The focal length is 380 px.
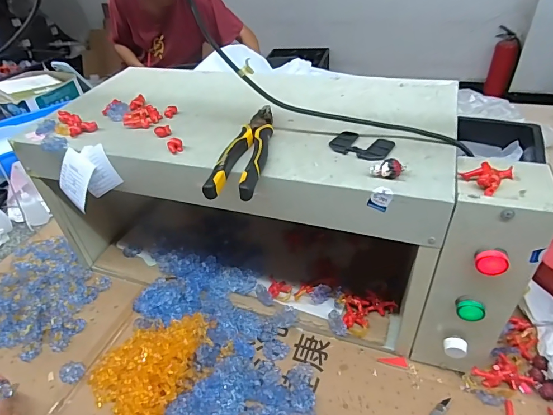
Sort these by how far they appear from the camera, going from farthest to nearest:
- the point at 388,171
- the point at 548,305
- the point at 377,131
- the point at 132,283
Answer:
the point at 132,283
the point at 548,305
the point at 377,131
the point at 388,171

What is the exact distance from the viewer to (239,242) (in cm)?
69.2

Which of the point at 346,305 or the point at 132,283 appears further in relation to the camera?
the point at 132,283

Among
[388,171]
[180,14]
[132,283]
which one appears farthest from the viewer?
[180,14]

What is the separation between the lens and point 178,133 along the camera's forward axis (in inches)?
20.22

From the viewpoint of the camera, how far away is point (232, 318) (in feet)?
1.89

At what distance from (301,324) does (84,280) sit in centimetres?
40.4

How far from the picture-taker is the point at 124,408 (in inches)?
18.79

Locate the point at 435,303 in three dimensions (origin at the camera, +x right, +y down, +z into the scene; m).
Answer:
(0.187, 0.113, 0.447)

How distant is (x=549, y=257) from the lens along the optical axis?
60.8cm

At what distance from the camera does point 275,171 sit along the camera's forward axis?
42.0 centimetres

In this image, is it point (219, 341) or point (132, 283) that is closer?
point (219, 341)

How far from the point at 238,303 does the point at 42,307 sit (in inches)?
13.49

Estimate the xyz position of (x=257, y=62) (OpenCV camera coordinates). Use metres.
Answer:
(-0.069, -0.513, 1.372)

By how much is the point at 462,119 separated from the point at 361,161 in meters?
0.66

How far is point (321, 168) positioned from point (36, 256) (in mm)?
628

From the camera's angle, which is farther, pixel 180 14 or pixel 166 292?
pixel 180 14

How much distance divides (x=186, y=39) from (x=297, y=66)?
75.5 cm

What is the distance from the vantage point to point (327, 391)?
0.50m

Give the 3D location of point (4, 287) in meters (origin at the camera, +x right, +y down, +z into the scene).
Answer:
(-0.499, 0.146, 0.672)

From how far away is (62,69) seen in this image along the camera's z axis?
1.39 metres

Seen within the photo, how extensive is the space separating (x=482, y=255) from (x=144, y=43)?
5.998ft

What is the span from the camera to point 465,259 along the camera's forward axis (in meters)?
0.39
